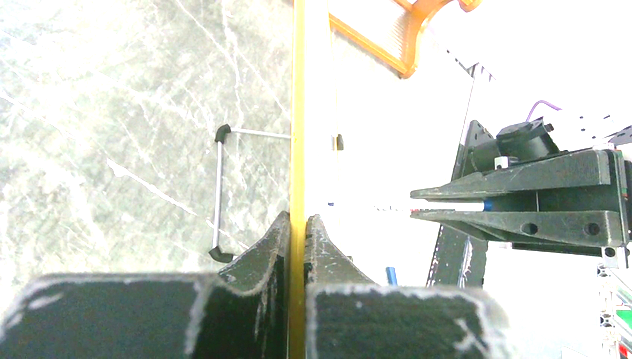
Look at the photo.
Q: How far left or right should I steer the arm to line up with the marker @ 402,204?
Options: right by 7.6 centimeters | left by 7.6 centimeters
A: right by 7.6 centimeters
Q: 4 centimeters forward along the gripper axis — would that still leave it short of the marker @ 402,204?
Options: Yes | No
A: Yes
